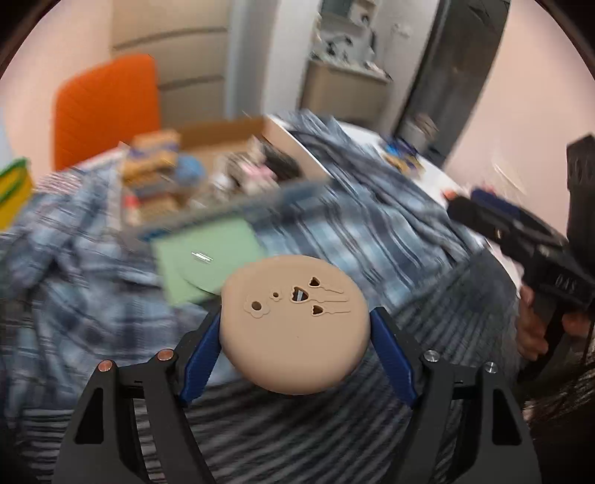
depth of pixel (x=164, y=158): 18 cm.
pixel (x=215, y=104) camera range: 87 cm.
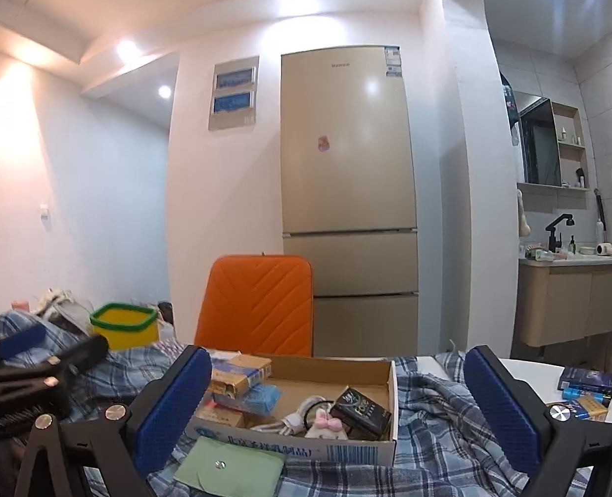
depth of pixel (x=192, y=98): 177 cm.
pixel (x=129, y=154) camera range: 285 cm.
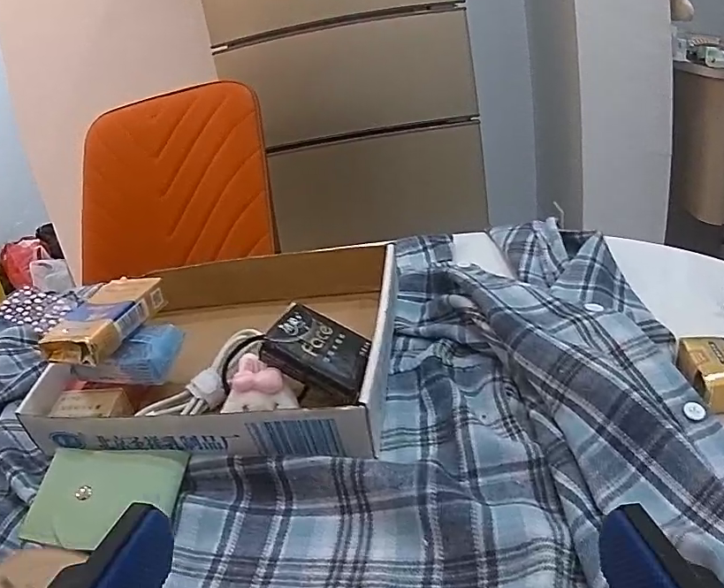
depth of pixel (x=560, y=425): 26 cm.
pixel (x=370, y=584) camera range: 21 cm.
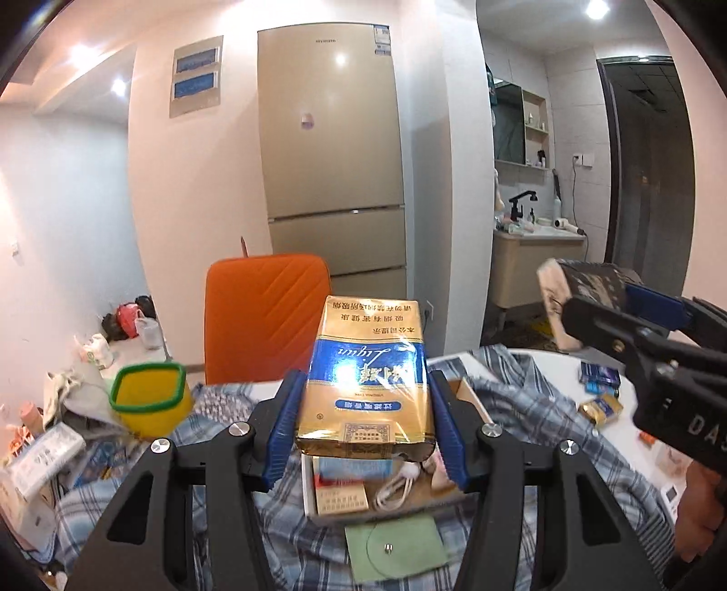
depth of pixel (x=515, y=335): 187 cm.
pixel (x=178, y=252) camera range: 134 cm.
